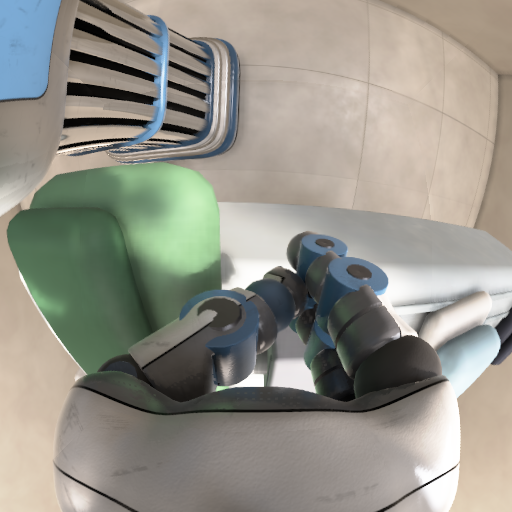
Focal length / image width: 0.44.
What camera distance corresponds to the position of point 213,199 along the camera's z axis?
9.8 cm

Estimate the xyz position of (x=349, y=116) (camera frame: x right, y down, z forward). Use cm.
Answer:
(38.8, -57.8, 75.0)

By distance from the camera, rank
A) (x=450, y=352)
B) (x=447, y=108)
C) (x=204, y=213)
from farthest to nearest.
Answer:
(x=447, y=108), (x=450, y=352), (x=204, y=213)

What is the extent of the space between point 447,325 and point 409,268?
0.083 m

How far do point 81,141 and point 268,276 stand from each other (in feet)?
1.050

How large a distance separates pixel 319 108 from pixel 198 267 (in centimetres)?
92.2

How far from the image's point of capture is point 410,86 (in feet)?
2.084

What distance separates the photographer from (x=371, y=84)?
66.2 cm

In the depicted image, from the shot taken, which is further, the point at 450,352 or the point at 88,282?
the point at 450,352

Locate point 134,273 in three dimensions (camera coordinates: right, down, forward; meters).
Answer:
(-0.054, 0.008, 0.090)

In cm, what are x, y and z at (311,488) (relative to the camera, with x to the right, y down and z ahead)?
(0.7, 3.0, 1.7)

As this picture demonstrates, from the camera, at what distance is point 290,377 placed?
0.490ft

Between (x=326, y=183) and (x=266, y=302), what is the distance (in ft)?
3.089

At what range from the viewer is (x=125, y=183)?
8.0cm

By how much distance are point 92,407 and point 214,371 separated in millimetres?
39

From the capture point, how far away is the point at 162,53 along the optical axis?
280 mm

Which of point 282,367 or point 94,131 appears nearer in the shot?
point 282,367

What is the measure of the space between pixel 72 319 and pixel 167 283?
0.187 ft

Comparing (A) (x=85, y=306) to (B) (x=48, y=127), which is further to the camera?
(B) (x=48, y=127)

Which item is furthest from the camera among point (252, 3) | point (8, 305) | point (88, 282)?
point (8, 305)

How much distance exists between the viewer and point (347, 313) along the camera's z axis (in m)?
0.061

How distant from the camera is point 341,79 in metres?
0.666

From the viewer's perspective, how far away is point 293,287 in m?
0.090
